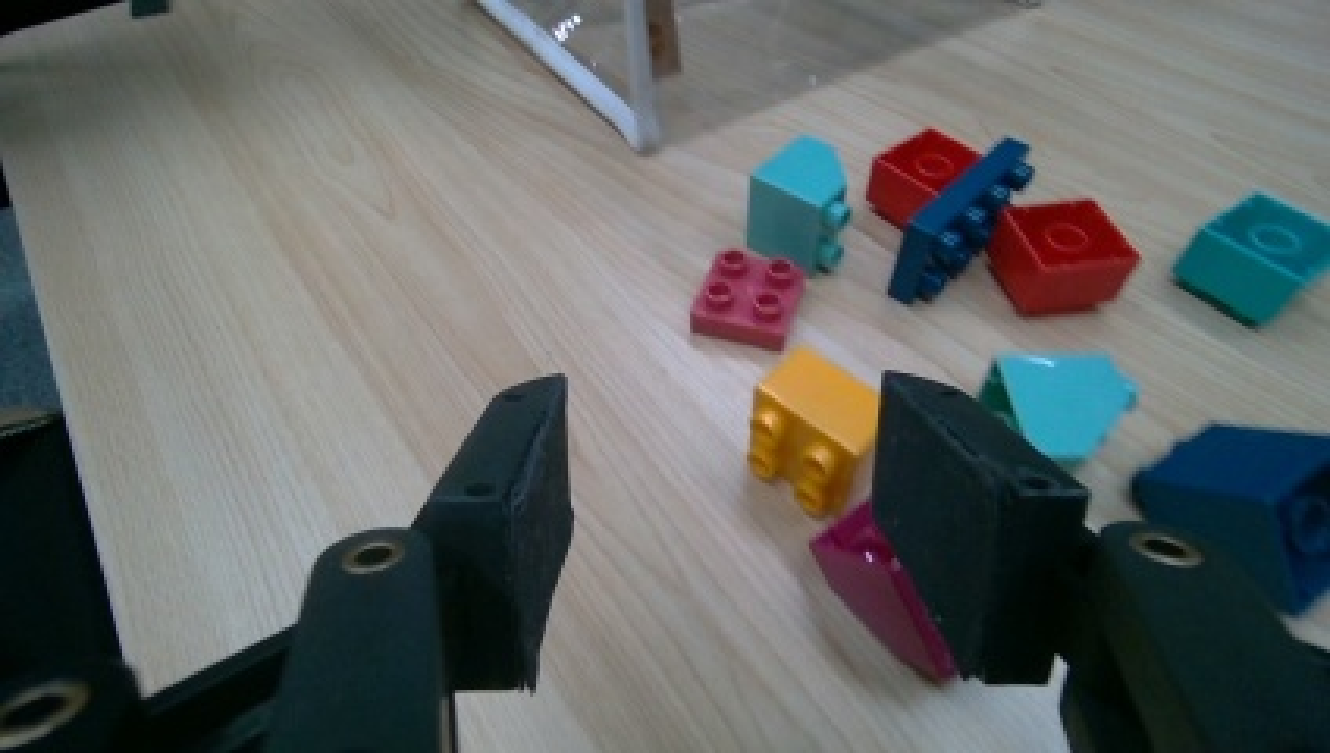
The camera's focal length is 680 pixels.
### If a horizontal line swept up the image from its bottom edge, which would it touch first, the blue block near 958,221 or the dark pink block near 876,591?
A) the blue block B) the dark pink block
B

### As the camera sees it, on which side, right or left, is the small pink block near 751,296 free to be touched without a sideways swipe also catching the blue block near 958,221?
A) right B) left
B

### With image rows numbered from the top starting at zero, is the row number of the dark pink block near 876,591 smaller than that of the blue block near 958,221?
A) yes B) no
B

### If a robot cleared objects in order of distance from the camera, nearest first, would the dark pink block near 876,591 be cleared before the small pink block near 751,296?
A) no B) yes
B

